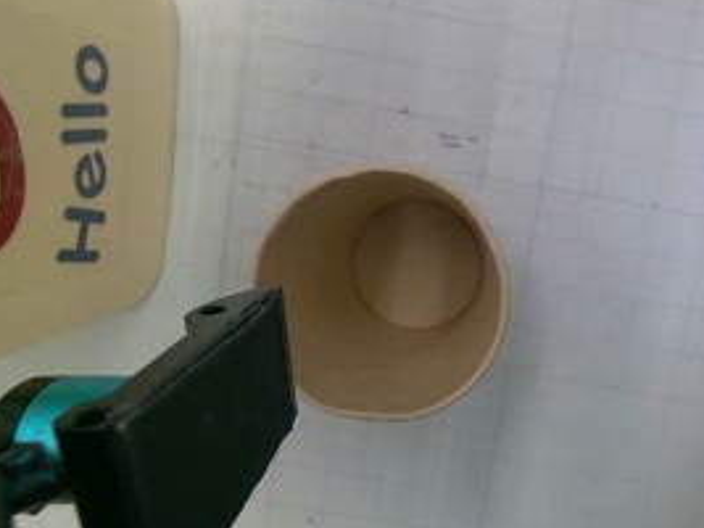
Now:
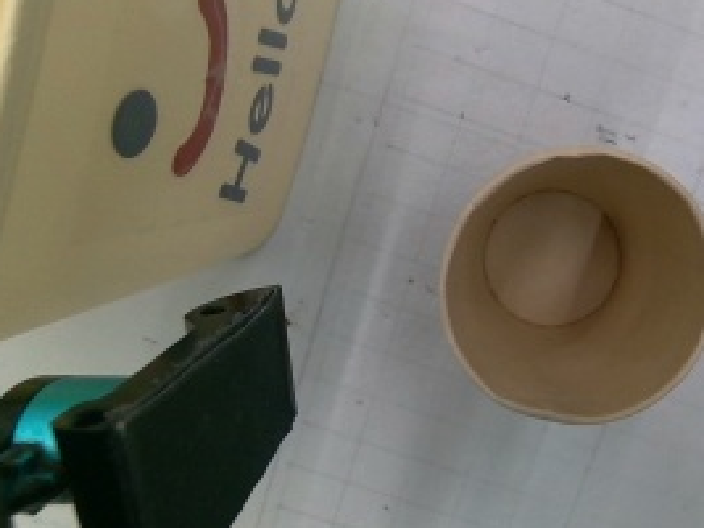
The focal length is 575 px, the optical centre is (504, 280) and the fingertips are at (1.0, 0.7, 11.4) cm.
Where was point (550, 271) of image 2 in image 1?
[418, 277]
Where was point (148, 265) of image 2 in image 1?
out of view
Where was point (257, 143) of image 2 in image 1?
[96, 206]
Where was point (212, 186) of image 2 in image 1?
[43, 254]
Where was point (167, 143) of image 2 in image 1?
out of view
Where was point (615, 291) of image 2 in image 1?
[482, 285]
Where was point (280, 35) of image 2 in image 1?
[95, 105]
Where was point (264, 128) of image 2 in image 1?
[103, 190]
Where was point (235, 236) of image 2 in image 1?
[106, 292]
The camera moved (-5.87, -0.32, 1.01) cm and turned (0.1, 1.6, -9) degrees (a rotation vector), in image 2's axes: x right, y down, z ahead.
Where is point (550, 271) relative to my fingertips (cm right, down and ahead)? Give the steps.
Match in image 1: (418, 277)
Lens distortion: small
Corrected for the turn = (418, 277) rotated by (-0.1, -1.6, 9) degrees = (403, 263)
Parallax in x = 403 - 550 = -147 px
Pixels from centre = 403 - 504 = -101 px
Depth = (focal length * move right - pixels from centre * move ahead) / parallax = (575 * (-5.87) - (-101) * 1.01) / (-147) = (-3375.25 - (-102.01)) / (-147) = -3273.24 / (-147) = 22.3 cm
Right of the camera = (x - centre x) * depth / focal length = (550 - 504) * 22.3 / 575 = 1.8 cm
Down from the camera = (y - centre y) * depth / focal length = (271 - 280) * 22.3 / 575 = -0.3 cm
Offset = (right, down, depth) - fingertips = (1.8, -0.3, 22.3) - (1.0, 0.7, 11.4) = (0.8, -1.0, 10.9) cm
If I closed now, would that point be between the fingertips? no
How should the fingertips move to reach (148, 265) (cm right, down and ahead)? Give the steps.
Match in image 1: out of view, so can't triangulate
Depth by eye: about 13.8 cm
Right of the camera = (x - centre x) * depth / focal length = (148 - 504) * 13.8 / 575 = -8.5 cm
Down from the camera = (y - centre y) * depth / focal length = (265 - 280) * 13.8 / 575 = -0.4 cm
Offset = (right, down, depth) - fingertips = (-8.5, -0.4, 13.8) - (1.0, 0.7, 11.4) = (-9.5, -1.1, 2.4) cm
If I closed now, would that point be between the fingertips? no
